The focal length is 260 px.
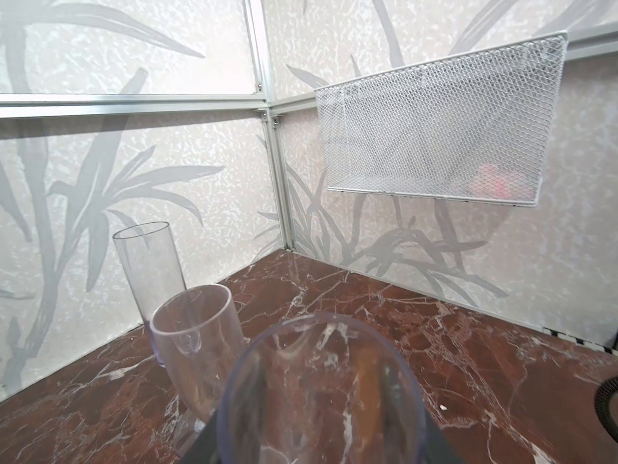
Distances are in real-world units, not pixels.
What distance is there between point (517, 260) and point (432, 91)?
12.19 inches

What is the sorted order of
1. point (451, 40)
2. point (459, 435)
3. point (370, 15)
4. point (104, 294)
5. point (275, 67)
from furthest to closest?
point (275, 67) > point (104, 294) > point (370, 15) > point (451, 40) > point (459, 435)

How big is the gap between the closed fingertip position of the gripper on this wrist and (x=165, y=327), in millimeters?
145

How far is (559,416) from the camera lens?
0.276 metres

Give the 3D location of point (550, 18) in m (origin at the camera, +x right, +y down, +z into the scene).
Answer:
(0.323, -0.267, 0.327)

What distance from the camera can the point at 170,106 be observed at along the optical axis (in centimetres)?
54.5

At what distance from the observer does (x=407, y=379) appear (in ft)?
0.277

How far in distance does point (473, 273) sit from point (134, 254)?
55.0 centimetres

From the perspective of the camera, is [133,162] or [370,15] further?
[133,162]

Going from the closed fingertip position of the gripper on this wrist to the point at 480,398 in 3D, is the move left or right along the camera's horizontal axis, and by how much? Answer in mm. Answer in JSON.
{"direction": "right", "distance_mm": 207}

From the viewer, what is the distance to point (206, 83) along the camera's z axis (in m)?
0.612

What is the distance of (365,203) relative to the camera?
2.036ft

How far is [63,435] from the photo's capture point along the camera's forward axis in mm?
355

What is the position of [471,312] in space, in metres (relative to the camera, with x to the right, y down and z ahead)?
(0.284, 0.131, 0.437)

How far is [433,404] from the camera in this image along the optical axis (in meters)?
0.311

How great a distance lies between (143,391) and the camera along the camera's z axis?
1.306ft

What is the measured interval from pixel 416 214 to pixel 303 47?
44.2cm

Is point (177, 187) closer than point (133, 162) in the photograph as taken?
No

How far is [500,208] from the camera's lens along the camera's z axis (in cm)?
43.2

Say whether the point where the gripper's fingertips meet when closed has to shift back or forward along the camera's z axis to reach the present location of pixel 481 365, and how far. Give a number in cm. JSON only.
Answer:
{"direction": "forward", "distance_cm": 25.2}

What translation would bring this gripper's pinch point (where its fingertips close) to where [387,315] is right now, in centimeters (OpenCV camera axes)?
(13.7, 9.0, 36.7)

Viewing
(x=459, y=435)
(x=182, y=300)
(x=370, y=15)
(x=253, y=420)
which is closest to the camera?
(x=253, y=420)

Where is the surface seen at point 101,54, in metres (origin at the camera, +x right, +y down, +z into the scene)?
(-0.362, -0.292, 0.478)

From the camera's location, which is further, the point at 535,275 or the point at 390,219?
the point at 390,219

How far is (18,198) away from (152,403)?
36.6 centimetres

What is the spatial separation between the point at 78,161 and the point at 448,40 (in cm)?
65.8

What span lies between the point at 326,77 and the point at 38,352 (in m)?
0.734
